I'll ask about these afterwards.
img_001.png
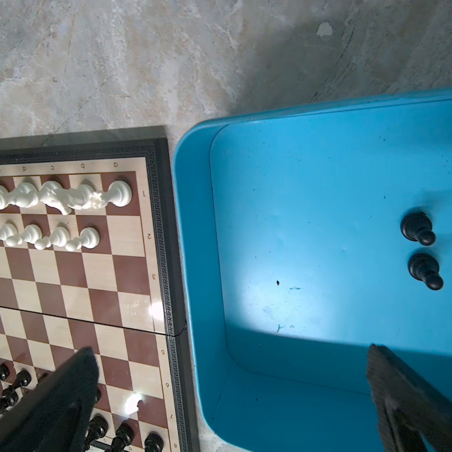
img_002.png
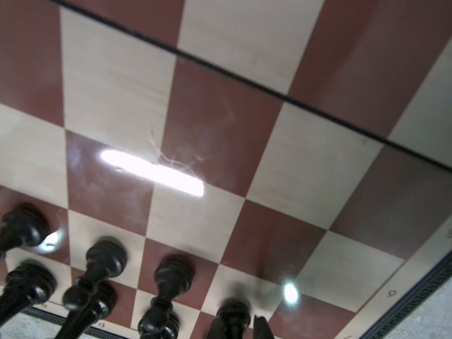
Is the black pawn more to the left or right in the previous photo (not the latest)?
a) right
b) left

a

